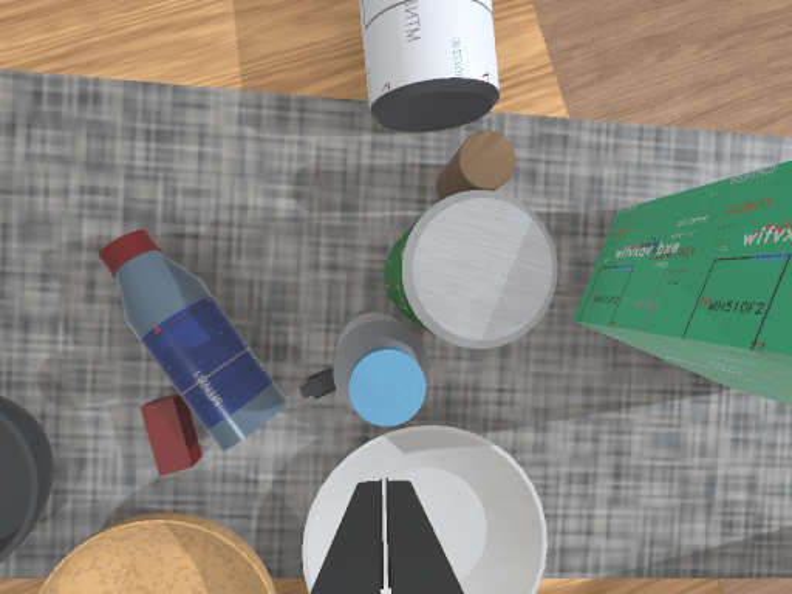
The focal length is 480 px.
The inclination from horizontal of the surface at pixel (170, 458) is 0°.
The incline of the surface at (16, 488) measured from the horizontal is 0°.
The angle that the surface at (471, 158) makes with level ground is 0°.
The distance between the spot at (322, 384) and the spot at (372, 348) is 119 mm.
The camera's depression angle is 85°.
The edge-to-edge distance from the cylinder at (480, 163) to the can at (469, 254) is 12 mm.
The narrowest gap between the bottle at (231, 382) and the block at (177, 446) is 8 mm.
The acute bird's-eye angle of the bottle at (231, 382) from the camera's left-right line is 55°.
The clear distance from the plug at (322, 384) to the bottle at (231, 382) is 11 mm.
